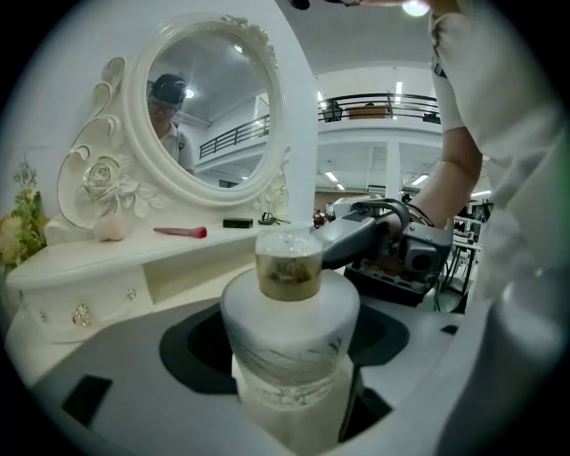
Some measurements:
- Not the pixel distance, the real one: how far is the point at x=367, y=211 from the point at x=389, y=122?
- 298.0 centimeters.
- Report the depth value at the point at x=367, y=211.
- 14.0 centimeters.
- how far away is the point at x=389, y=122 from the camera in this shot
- 166.1 centimeters.
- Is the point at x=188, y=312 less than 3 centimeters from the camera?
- No.
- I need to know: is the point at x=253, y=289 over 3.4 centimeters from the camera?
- Yes.
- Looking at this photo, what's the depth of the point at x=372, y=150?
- 231.9 centimeters.
